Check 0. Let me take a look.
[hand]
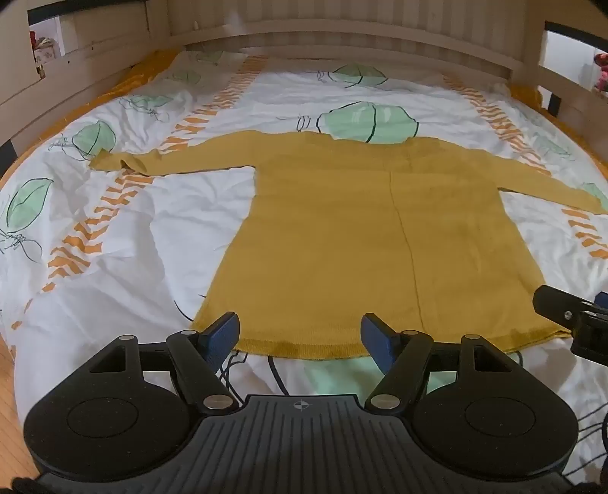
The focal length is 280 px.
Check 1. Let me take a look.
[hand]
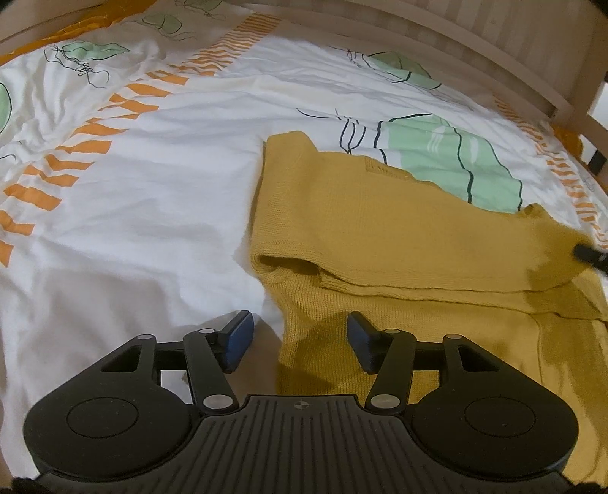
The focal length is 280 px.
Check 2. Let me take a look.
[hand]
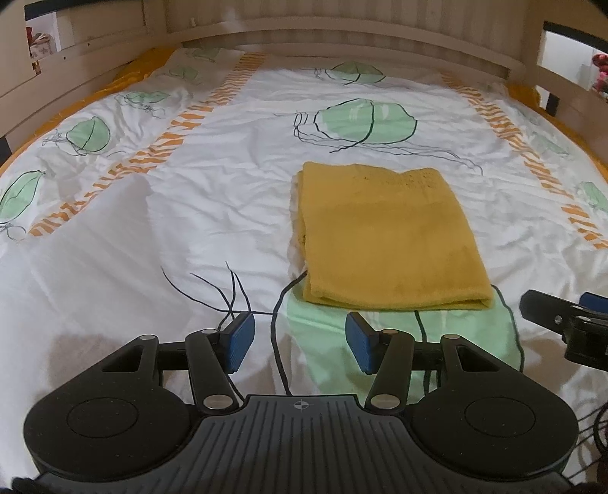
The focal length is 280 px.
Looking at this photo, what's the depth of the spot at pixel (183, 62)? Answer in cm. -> about 83.7 centimeters
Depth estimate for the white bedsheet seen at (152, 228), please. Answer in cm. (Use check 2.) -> about 26.3 centimeters
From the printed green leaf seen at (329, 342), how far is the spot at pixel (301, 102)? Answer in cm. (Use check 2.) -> about 60.2 centimeters
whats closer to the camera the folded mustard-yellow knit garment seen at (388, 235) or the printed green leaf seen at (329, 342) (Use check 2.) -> the printed green leaf
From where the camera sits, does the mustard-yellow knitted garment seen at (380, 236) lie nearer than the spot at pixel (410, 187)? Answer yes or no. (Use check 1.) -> yes
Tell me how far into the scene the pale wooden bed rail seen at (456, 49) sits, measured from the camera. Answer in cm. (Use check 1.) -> about 71.8 centimeters
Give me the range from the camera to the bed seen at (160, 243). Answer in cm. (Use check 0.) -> about 31.8 centimeters
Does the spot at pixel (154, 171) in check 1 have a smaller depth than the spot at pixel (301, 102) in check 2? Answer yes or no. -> yes
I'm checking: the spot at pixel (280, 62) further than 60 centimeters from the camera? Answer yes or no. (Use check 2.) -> yes
